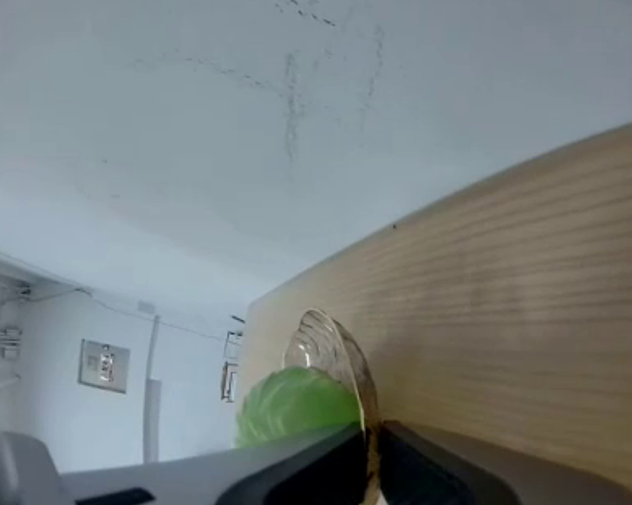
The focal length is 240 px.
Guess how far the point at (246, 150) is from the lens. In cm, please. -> 17.4 cm, roughly.
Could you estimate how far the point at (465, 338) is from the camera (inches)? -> I'd estimate 4.4 in.
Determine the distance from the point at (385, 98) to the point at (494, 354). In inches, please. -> Somewhere around 5.5 in.
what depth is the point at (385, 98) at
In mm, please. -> Its depth is about 115 mm.
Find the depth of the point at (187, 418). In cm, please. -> It's 226.6 cm away.
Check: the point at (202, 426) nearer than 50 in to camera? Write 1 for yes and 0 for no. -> 0
